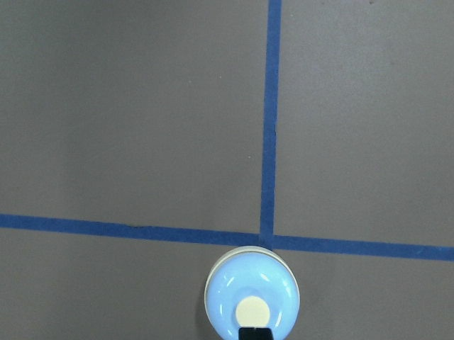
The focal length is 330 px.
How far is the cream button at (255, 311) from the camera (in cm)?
18.4
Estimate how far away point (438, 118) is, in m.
0.238
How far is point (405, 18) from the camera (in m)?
0.245
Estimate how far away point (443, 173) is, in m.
0.235
